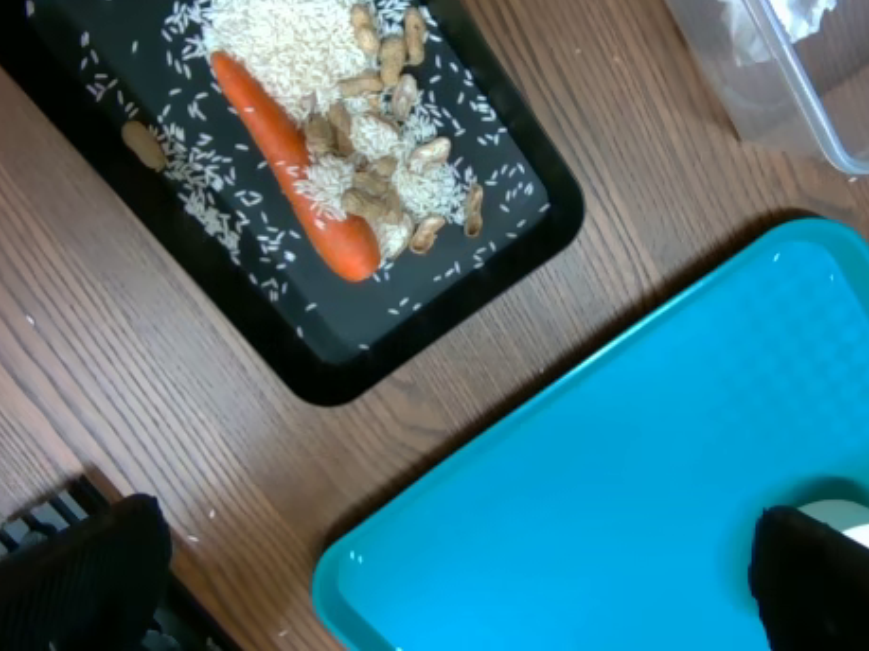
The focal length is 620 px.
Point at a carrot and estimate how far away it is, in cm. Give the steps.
Position in the image: (290, 161)
Opposite edges: (224, 53), (367, 277)
Size in pixels = sqrt((367 - 224)^2 + (277 - 53)^2) = 266 px
True size ≈ 13.4 cm
Distance from the camera = focal length * true size / size in pixels = 620 * 13.4 / 266 = 31.2 cm
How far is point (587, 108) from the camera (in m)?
0.343
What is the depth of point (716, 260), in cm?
37.3
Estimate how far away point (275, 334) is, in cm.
35.4
